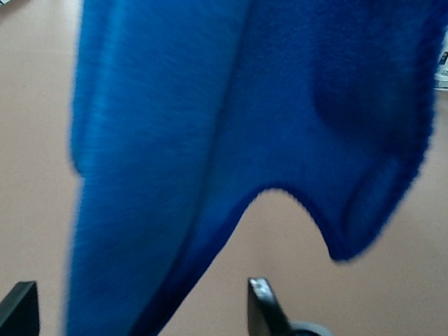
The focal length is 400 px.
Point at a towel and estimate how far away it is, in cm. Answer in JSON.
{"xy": [248, 85], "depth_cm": 12.6}
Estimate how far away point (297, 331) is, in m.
0.112
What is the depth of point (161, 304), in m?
0.131
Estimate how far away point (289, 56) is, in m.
0.129
